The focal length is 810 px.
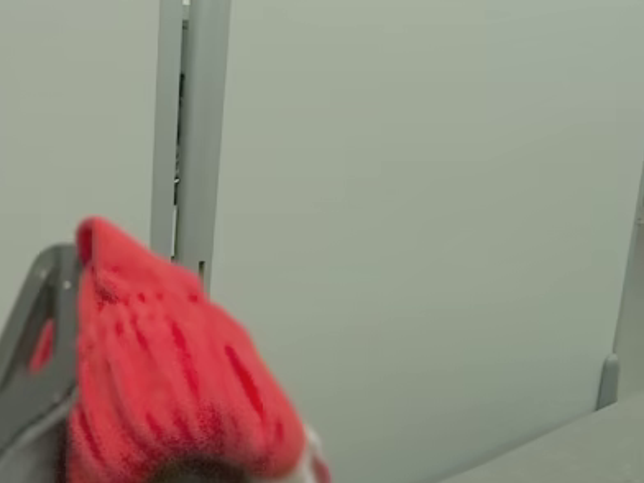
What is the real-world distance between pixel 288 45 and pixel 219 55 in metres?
0.09

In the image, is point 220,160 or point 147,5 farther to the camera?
point 220,160

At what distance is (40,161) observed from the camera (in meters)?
0.65

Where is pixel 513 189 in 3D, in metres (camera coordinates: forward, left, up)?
(1.221, -0.250, 0.073)

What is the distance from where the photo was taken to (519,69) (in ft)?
3.82

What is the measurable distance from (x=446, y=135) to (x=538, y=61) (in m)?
0.21

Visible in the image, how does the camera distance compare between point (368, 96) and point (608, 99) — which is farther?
point (608, 99)

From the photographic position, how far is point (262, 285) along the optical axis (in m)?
0.88

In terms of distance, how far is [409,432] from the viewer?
116.0cm

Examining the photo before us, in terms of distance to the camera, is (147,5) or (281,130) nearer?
(147,5)

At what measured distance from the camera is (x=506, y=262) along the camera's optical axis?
4.101ft

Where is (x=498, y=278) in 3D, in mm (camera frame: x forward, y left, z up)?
(1240, -235, -50)

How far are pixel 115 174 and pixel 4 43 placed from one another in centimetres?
16.5

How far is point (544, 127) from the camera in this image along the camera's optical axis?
1.24 m

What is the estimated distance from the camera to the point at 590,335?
150.3 centimetres

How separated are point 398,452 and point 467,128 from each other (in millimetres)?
433

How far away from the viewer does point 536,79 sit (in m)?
1.20

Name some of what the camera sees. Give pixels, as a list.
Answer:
- red cloth (147, 403)
